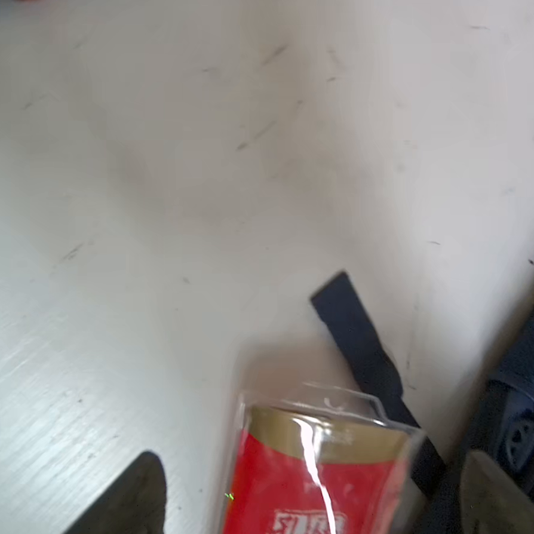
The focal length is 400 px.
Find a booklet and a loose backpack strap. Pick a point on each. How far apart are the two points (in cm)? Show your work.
Booklet: pixel (302, 513), depth ~ 17.5 cm
Loose backpack strap: pixel (356, 339), depth ~ 22.7 cm
Offset in the image plane ~ 6.7 cm
Depth offset = 22.7 - 17.5 = 5.2 cm
Straight-line distance = sqrt(offset in the image plane**2 + depth offset**2) = sqrt(6.7**2 + 5.2**2) = 8.5 cm
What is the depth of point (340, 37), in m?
0.20
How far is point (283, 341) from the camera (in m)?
0.21
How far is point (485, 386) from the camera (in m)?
0.29
